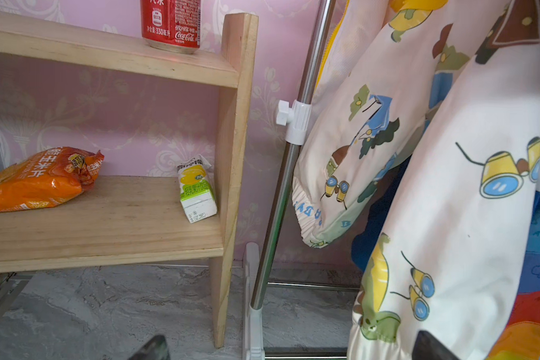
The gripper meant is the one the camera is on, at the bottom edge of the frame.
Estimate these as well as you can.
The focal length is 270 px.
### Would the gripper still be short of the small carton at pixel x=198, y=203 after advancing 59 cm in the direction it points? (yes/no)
No.

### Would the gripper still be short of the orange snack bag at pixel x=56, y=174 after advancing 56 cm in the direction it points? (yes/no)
No.

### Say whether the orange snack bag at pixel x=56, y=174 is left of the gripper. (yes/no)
Yes.

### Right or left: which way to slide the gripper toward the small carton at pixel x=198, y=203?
Left.

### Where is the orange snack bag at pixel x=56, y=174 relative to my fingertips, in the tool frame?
30.6 cm to the left / 4.6 cm down / 25.7 cm forward.

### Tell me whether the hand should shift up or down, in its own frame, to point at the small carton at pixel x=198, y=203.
Down.

